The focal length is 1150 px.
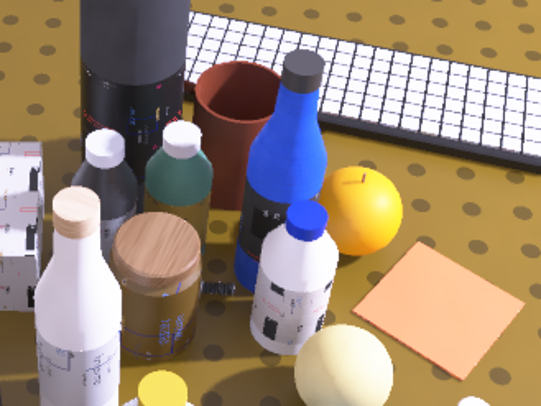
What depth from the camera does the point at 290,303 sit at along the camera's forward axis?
889mm

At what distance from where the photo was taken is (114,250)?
852 millimetres

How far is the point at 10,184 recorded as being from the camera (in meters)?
0.934

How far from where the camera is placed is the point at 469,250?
3.409 ft

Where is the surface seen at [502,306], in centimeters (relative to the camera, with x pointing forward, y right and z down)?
(99.6, 19.2, 8.7)

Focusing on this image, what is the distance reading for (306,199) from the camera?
89.8 cm

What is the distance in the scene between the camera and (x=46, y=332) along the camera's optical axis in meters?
0.771

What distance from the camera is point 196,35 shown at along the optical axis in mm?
1182

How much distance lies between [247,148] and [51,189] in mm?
188

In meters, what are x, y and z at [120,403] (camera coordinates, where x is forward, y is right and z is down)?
(0.886, -0.116, 0.156)

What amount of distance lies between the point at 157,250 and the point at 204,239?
5.18 inches

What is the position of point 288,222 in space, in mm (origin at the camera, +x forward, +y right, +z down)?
(856, 13, 15)

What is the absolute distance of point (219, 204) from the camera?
40.77 inches

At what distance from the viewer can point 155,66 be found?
2.958 ft
